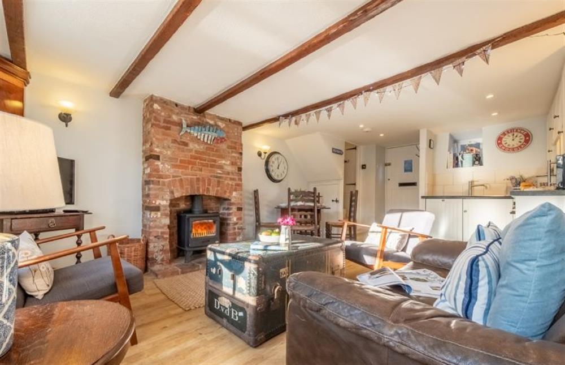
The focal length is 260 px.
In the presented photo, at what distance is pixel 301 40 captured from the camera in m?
2.12

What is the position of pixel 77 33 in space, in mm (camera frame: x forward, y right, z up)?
(2074, -1630, 1184)

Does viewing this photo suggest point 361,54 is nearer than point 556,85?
Yes

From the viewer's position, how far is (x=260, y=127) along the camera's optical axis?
4684 millimetres

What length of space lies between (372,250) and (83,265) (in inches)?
96.4

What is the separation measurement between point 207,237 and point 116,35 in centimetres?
252

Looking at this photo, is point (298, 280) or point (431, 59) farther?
point (431, 59)

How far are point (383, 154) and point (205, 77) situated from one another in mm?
4958

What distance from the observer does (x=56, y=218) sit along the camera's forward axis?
228cm

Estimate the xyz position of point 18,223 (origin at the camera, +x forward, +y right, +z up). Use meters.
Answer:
(2.08, -2.10, -0.33)

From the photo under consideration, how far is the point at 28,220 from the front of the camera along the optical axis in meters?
2.14

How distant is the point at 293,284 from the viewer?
1.01 meters

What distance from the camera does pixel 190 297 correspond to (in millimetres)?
2412

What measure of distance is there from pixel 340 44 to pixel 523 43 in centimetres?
153

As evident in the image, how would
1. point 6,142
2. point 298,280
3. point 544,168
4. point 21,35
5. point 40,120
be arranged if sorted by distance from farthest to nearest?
point 544,168 → point 40,120 → point 21,35 → point 298,280 → point 6,142

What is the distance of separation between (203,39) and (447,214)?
437cm

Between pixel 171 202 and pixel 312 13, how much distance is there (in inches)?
118

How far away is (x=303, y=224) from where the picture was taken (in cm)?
415

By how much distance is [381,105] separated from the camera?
11.9ft

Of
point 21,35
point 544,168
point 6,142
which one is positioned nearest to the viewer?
point 6,142

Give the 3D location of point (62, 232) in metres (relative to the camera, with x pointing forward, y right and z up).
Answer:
(2.93, -2.46, -0.56)

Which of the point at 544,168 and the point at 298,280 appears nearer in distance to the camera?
the point at 298,280

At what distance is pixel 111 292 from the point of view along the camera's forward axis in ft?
5.33
